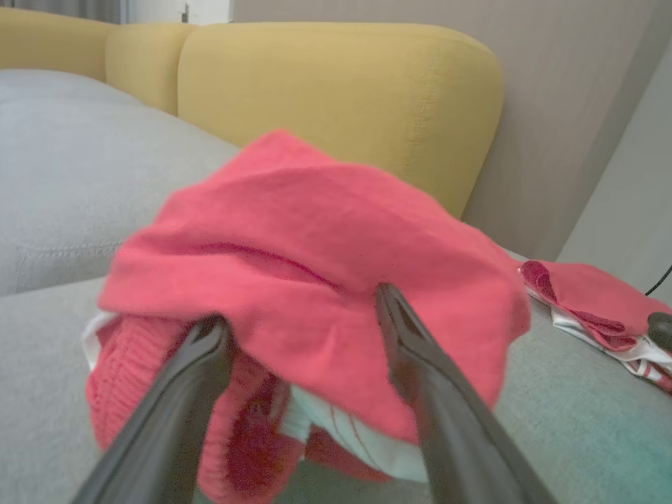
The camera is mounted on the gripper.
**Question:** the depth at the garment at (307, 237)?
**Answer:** Roughly 10 cm.

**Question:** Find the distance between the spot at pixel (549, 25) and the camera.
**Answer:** Roughly 74 cm.

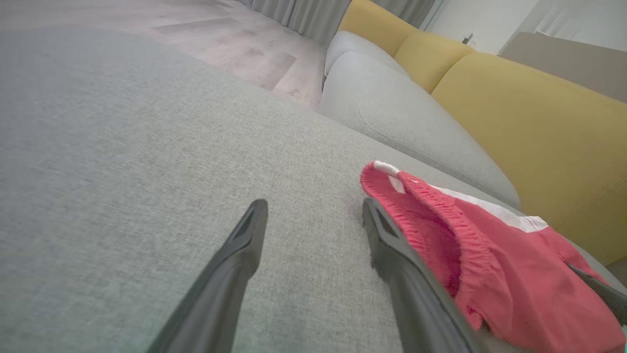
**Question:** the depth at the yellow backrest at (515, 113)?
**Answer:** Roughly 83 cm.

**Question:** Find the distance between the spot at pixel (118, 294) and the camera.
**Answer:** Roughly 10 cm.

